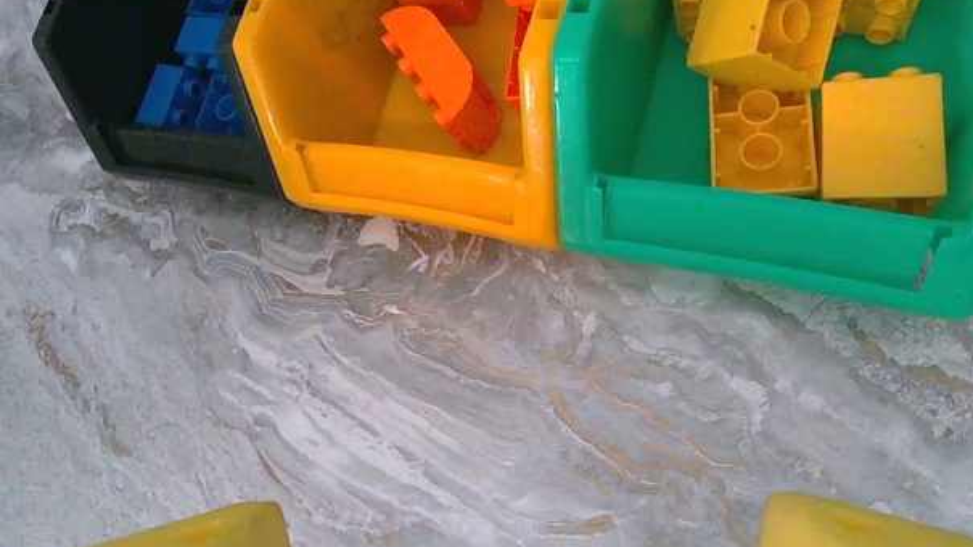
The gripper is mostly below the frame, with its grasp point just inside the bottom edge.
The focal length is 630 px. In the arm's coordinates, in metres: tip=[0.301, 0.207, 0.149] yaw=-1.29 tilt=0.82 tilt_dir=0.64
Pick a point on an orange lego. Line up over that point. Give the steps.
Orange lego: at (430, 57)
Where the gripper would land: (662, 507)
Error right in the picture ≈ -0.069 m
Error up in the picture ≈ 0.169 m
Picture right, in the arm's axes = (cos(yaw), sin(yaw)) = (cos(-1.29), sin(-1.29)) = (0.277, -0.961)
Picture up, in the arm's axes = (-sin(yaw), cos(yaw)) = (0.961, 0.277)
Move = error right * picture right + error up * picture up = -0.069 * (0.277, -0.961) + 0.169 * (0.961, 0.277) = (0.143, 0.113) m
Target = tip + move = (0.301, 0.207) + (0.143, 0.113) = (0.444, 0.320) m
Length of the move = sqrt(0.143^2 + 0.113^2) = 0.182 m
Lined up before moving (within 0.02 m)? 0.182 >= 0.02, so no
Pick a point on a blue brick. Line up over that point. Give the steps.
Blue brick: at (172, 100)
Where the gripper would land: (662, 507)
Error right in the picture ≈ -0.208 m
Error up in the picture ≈ 0.186 m
Picture right, in the arm's axes = (cos(yaw), sin(yaw)) = (cos(-1.29), sin(-1.29)) = (0.277, -0.961)
Picture up, in the arm's axes = (-sin(yaw), cos(yaw)) = (0.961, 0.277)
Move = error right * picture right + error up * picture up = -0.208 * (0.277, -0.961) + 0.186 * (0.961, 0.277) = (0.121, 0.251) m
Target = tip + move = (0.301, 0.207) + (0.121, 0.251) = (0.422, 0.458) m
Length of the move = sqrt(0.121^2 + 0.251^2) = 0.279 m
Lined up before moving (within 0.02 m)? 0.279 >= 0.02, so no
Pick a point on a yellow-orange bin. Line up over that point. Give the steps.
Yellow-orange bin: at (338, 129)
Where the gripper would land: (662, 507)
Error right in the picture ≈ -0.116 m
Error up in the picture ≈ 0.152 m
Picture right, in the arm's axes = (cos(yaw), sin(yaw)) = (cos(-1.29), sin(-1.29)) = (0.277, -0.961)
Picture up, in the arm's axes = (-sin(yaw), cos(yaw)) = (0.961, 0.277)
Move = error right * picture right + error up * picture up = -0.116 * (0.277, -0.961) + 0.152 * (0.961, 0.277) = (0.114, 0.154) m
Target = tip + move = (0.301, 0.207) + (0.114, 0.154) = (0.415, 0.361) m
Length of the move = sqrt(0.114^2 + 0.154^2) = 0.192 m
Lined up before moving (within 0.02 m)? 0.192 >= 0.02, so no
